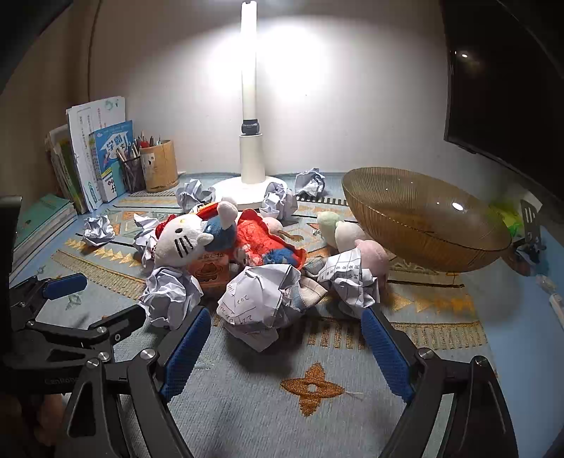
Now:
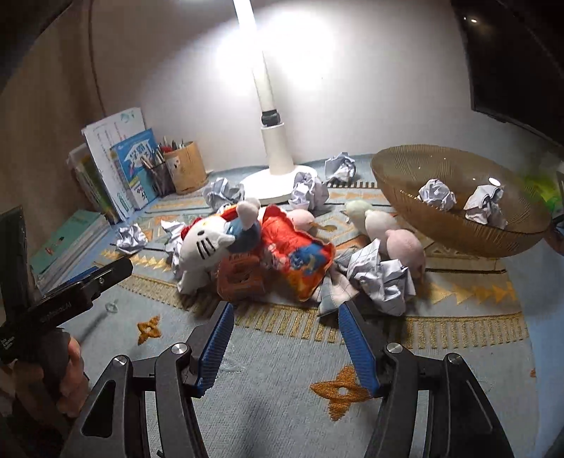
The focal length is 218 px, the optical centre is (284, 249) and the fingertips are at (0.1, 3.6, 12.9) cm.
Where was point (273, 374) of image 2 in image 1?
[243, 372]
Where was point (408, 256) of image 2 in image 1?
[377, 266]
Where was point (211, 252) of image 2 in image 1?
[189, 249]
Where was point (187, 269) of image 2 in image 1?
[161, 265]
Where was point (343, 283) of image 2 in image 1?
[313, 287]
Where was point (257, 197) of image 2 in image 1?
[234, 199]
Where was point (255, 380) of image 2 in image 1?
[224, 377]
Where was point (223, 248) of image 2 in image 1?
[201, 246]
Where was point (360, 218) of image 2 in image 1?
[330, 228]
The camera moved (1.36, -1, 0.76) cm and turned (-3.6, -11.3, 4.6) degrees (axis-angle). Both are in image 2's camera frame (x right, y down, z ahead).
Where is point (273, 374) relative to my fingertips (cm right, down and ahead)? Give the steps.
Match in image 1: (243, 372)
Lens distortion: too large to triangulate
Depth by eye ≈ 14.4 cm
Right of the camera ≈ -0.8 cm
Down from the camera ≈ 9.4 cm
Offset = (right, down, depth) - fingertips = (-0.8, 9.4, 14.4) - (0.1, 3.6, 12.9) = (-0.9, 5.8, 1.5) cm
Would closing now pinch that exact spot? no
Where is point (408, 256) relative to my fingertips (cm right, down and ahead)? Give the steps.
Match in image 1: (377, 266)
Lens distortion: too large to triangulate
Depth by eye ≈ 15.6 cm
Right of the camera ≈ 10.0 cm
Down from the camera ≈ 0.6 cm
Offset = (right, down, depth) - fingertips = (10.0, 0.6, 15.6) - (0.1, 3.6, 12.9) = (9.9, -3.0, 2.7) cm
Would closing now pinch that exact spot? no
